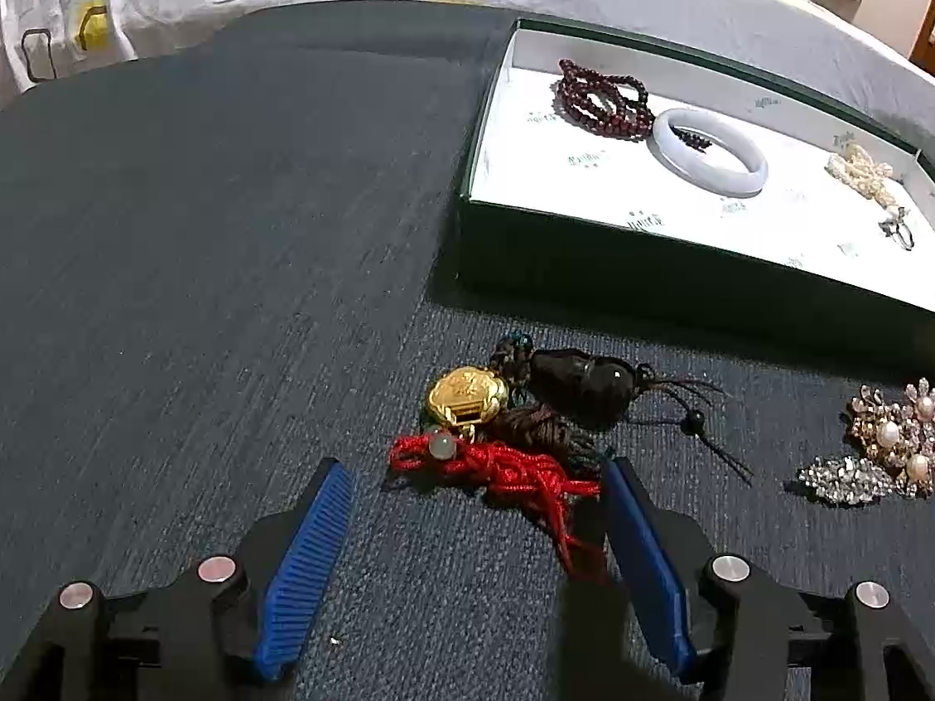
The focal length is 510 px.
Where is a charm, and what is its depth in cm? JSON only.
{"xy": [469, 395], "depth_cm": 13.3}
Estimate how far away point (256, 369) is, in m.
0.143
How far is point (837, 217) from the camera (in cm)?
23.4
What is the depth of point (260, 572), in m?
0.075
